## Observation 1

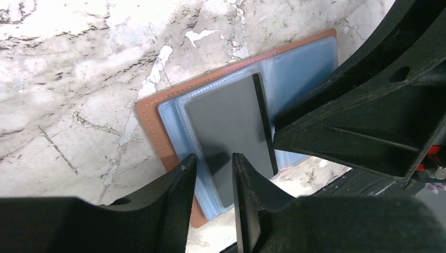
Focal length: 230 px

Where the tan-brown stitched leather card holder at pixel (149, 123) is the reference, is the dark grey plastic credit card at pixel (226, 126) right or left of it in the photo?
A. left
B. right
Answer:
B.
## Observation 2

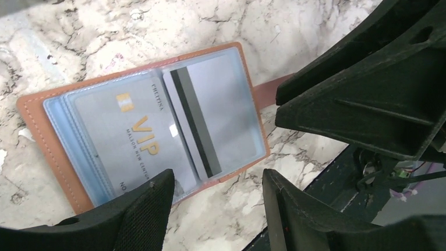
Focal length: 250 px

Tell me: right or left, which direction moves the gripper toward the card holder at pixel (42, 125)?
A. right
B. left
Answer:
B.
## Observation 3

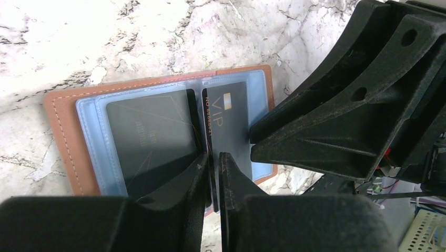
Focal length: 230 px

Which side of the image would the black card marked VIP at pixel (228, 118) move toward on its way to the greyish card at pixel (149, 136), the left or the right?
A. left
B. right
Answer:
A.
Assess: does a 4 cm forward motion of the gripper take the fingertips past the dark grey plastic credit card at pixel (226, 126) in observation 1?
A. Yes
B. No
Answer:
A.
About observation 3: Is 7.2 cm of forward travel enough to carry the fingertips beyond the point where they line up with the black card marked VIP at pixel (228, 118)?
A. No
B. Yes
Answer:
B.
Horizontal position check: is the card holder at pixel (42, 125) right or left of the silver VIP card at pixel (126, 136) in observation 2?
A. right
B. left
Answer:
B.
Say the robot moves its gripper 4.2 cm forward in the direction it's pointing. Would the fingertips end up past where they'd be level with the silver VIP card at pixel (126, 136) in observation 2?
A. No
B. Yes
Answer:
B.
